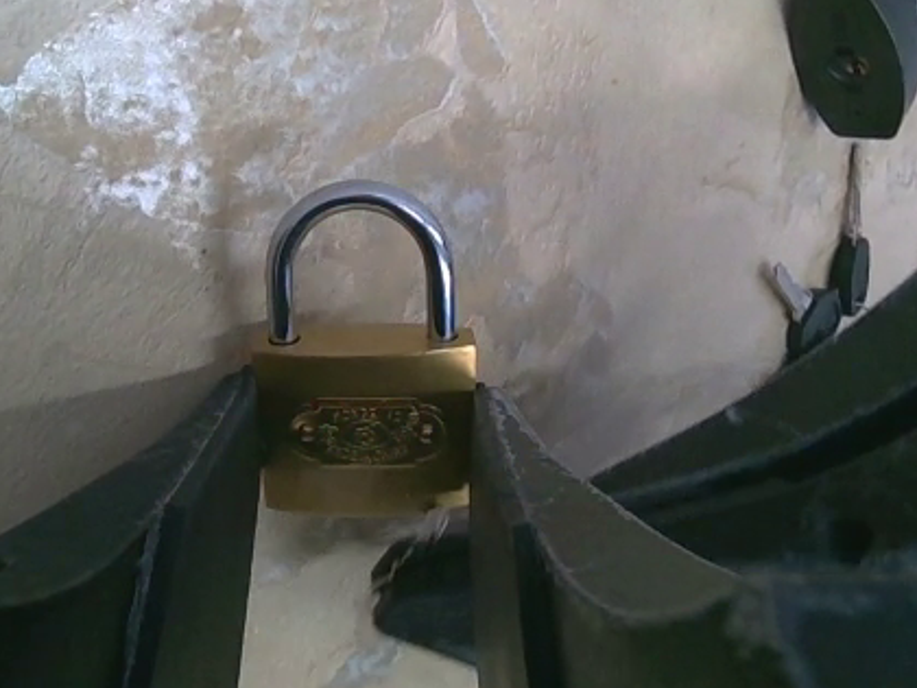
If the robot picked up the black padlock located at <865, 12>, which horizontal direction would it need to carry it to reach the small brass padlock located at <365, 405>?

left

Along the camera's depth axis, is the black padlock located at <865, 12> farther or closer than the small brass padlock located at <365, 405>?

farther

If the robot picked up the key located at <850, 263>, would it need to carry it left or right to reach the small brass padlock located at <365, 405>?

left

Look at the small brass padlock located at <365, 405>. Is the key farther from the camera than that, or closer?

farther

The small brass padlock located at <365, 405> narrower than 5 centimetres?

yes

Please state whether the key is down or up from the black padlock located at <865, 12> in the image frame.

down

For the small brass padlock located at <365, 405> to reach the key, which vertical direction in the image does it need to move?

up

